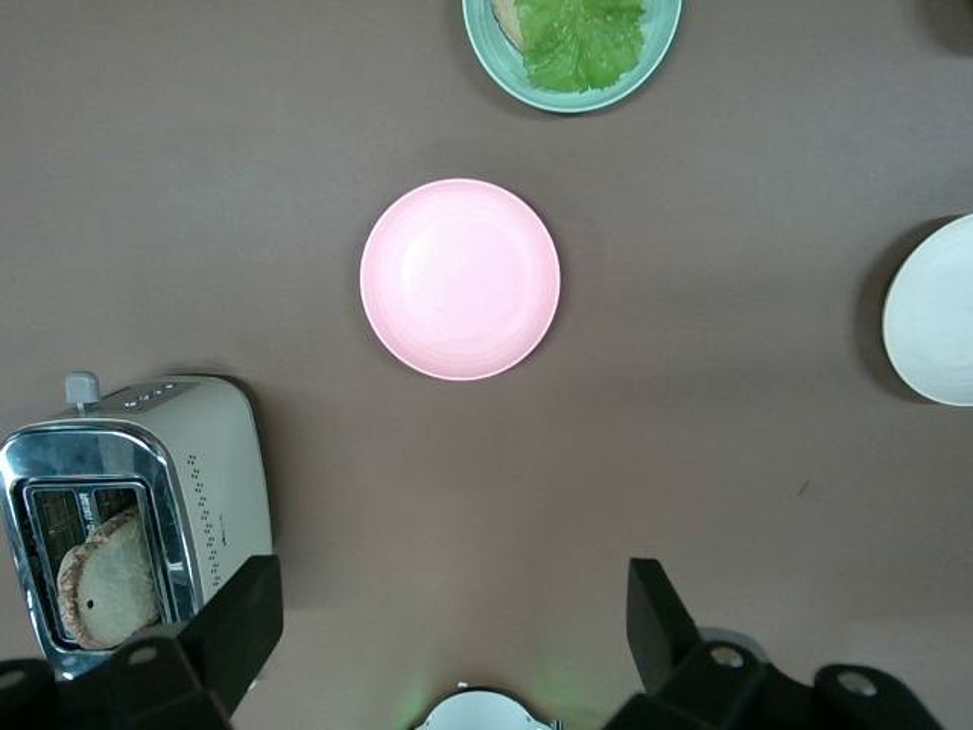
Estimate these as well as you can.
What's the actual width across the pale pink plate? Roughly is fine. Spell it out.
twenty centimetres
Depth estimate for the pale pink plate, please. Roughly is fine. Spell it out.
sixty-one centimetres
